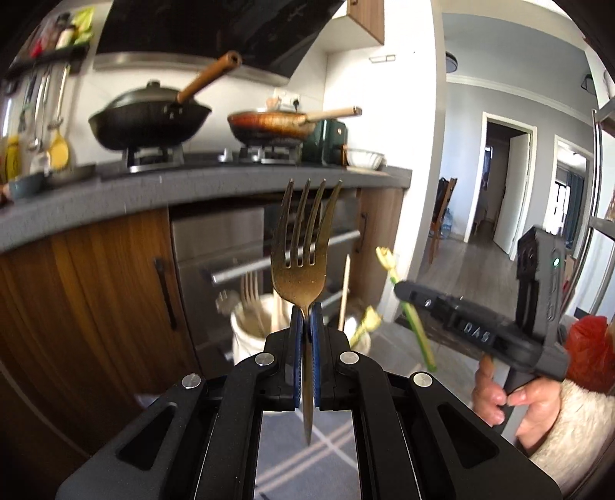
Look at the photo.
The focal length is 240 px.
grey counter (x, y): column 115, row 196
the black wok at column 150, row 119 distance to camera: 359 mm.
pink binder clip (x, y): Not in view.
